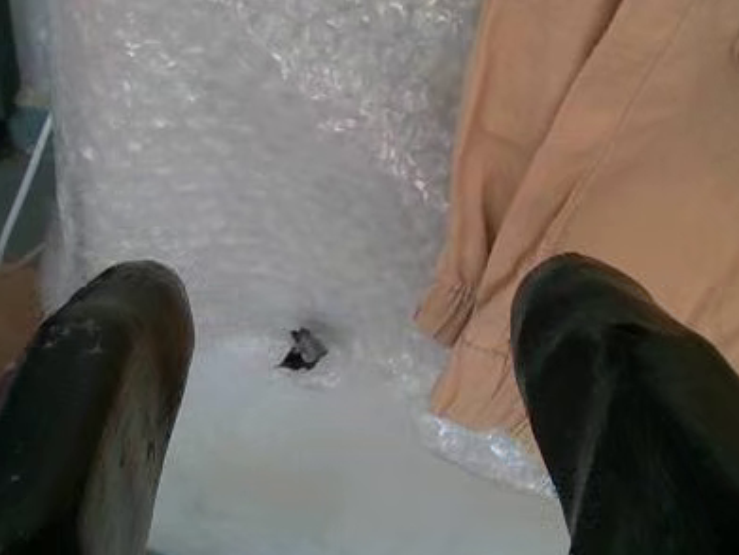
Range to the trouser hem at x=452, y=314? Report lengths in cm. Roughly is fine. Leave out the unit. 25
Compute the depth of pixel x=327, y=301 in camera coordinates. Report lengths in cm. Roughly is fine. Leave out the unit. 28
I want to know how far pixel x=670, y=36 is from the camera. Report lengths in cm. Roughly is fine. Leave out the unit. 17
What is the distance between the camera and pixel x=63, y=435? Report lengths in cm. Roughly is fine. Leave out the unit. 6
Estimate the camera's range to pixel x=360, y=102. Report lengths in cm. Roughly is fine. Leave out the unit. 21
